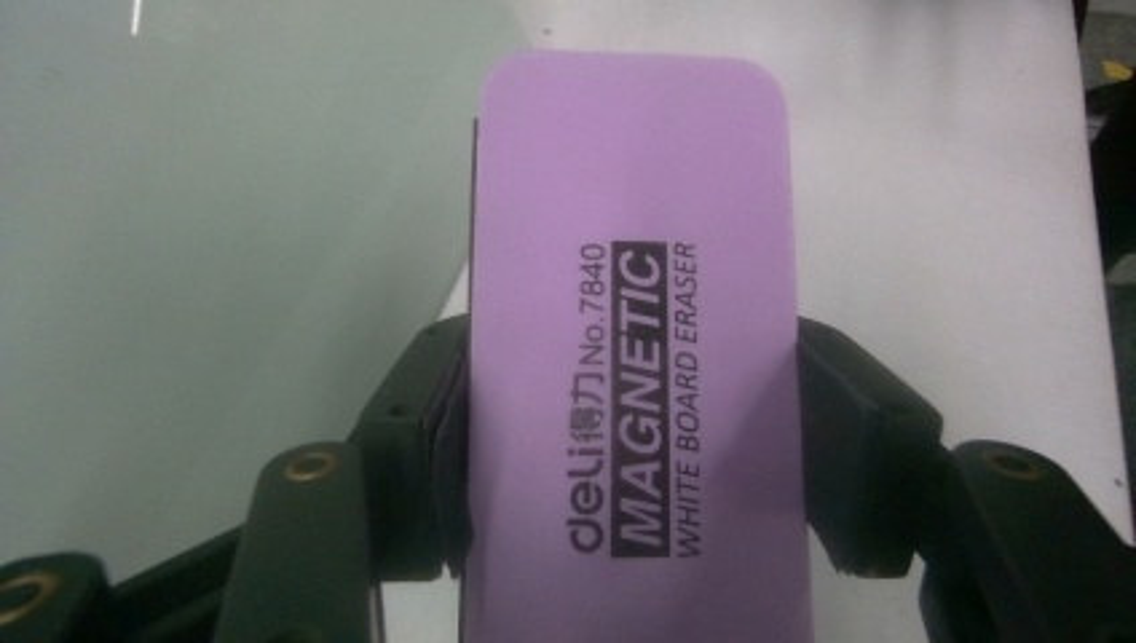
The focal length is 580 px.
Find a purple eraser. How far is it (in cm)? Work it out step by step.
Position in the image: (636, 499)
Edge pixels: (472, 348), (794, 348)
Size in the image = 794 − 472 = 322 px
Physical size ≈ 4.4 cm
Distance from the camera = focal length × physical size ÷ size in the image = 580 × 4.4 ÷ 322 = 7.9 cm
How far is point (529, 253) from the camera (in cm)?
8.1
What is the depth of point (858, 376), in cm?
7.2
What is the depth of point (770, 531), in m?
0.08
